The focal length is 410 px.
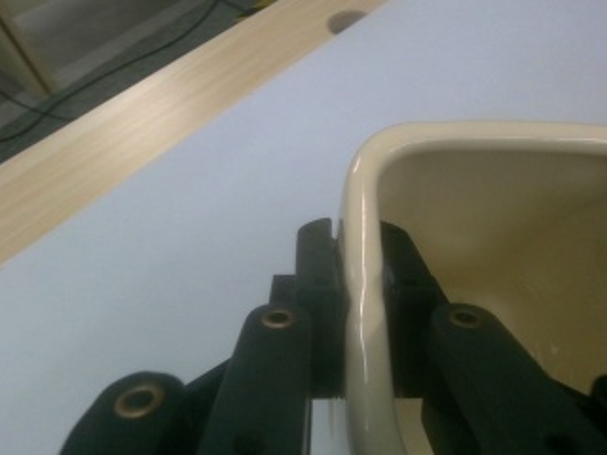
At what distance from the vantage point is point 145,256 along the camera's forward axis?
24.1 centimetres

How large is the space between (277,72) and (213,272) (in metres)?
0.207

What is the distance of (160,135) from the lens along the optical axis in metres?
0.323

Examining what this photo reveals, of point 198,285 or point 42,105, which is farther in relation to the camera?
point 42,105

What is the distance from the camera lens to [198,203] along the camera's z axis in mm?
261

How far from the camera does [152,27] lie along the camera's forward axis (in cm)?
149.8

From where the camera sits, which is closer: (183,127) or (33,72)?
(183,127)

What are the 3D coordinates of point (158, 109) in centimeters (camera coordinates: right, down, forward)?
(-11.9, -9.7, 33.8)

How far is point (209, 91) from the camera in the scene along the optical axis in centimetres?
34.9

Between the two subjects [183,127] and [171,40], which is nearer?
[183,127]

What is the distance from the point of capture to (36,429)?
0.193 metres

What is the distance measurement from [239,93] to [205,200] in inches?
5.08

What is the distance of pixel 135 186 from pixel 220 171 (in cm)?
5.6

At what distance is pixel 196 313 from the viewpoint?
0.730 feet

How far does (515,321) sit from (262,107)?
22.2 centimetres

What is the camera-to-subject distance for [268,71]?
0.364 m

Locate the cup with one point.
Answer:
(522, 236)

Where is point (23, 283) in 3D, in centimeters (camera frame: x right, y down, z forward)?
(-15.8, 3.2, 23.2)
